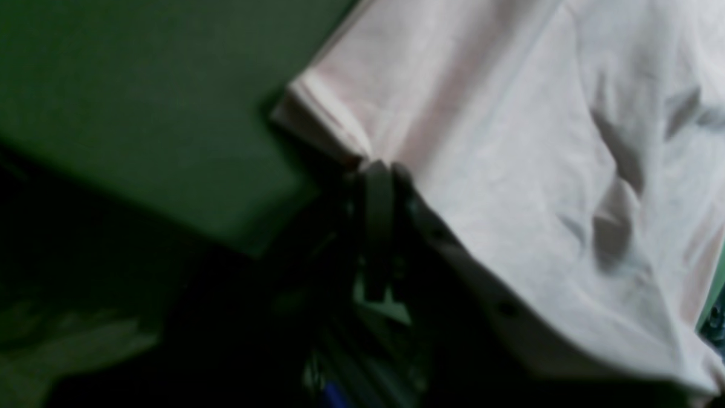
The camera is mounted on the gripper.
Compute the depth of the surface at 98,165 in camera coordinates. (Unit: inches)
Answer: 3.2
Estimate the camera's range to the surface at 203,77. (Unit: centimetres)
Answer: 8.4
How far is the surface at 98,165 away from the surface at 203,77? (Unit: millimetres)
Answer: 33
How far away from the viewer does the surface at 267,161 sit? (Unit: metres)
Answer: 0.102
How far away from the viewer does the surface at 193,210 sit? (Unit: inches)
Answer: 3.7
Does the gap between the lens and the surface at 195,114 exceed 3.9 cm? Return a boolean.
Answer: true
